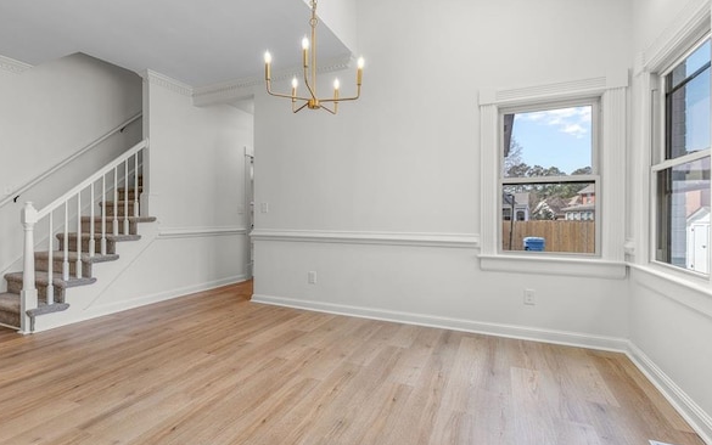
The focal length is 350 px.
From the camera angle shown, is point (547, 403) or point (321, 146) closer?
point (547, 403)

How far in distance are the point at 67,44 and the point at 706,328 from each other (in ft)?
17.1

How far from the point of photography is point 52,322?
3.10 m

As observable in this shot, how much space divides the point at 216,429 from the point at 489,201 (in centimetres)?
257

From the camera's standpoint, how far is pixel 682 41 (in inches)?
79.0

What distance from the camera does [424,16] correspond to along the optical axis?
130 inches

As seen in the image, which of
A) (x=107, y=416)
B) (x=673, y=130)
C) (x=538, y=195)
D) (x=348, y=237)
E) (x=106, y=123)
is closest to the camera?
(x=107, y=416)

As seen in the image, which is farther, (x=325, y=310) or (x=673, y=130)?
(x=325, y=310)

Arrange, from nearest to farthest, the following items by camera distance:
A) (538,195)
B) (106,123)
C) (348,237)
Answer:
(538,195)
(348,237)
(106,123)

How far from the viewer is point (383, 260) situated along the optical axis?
3.50 metres

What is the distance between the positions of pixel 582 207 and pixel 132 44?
4.34 meters

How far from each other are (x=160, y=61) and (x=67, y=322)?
2.77m

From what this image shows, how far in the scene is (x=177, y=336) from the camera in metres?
2.95

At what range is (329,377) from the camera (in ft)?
7.35

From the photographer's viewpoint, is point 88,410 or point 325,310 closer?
point 88,410

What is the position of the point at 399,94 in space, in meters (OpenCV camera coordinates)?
(0.42, -1.23, 3.39)

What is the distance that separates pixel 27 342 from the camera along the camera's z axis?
2.76 metres

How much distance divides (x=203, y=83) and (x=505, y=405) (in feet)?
15.0

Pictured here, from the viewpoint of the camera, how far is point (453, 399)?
1.98 meters

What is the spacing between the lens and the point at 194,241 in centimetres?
463

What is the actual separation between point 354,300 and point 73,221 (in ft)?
11.4

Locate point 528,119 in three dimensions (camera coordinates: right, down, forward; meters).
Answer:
(1.49, -0.88, 3.06)

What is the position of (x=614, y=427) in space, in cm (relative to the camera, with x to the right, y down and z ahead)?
(126, 100, 174)
